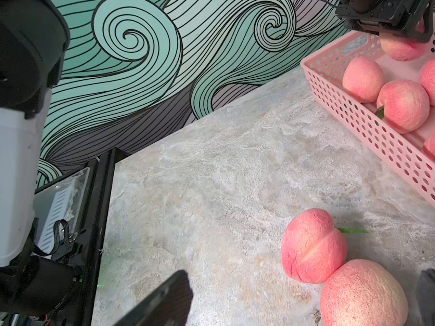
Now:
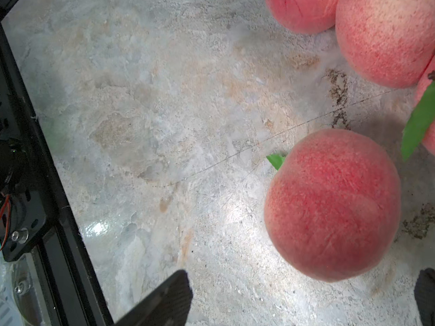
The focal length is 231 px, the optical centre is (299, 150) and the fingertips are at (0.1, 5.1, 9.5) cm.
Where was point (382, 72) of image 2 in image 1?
out of view
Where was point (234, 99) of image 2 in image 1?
[244, 304]
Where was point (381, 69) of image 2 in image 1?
out of view
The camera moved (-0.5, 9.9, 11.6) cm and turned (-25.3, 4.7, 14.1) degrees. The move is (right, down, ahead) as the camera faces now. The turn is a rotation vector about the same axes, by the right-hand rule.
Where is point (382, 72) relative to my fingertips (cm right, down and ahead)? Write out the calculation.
Same point in image 1: out of view, so can't triangulate
Depth ≈ 14.1 cm
Right of the camera ≈ 5.1 cm
Down from the camera ≈ -4.5 cm
From the fingertips = (right, down, depth) - fingertips = (5.1, -4.5, 14.1) - (0.1, 5.1, 9.5) = (5.0, -9.6, 4.6) cm
If I closed now, would that point be between the fingertips? no
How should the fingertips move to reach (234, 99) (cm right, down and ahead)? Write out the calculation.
Same point in image 1: (244, 304)
Lens distortion: small, but non-square pixels can throw off triangulation
Depth ≈ 21.3 cm
Right of the camera ≈ -5.9 cm
Down from the camera ≈ -4.4 cm
From the fingertips = (right, down, depth) - fingertips = (-5.9, -4.4, 21.3) - (0.1, 5.1, 9.5) = (-6.0, -9.5, 11.8) cm
If I closed now, would that point be between the fingertips? no
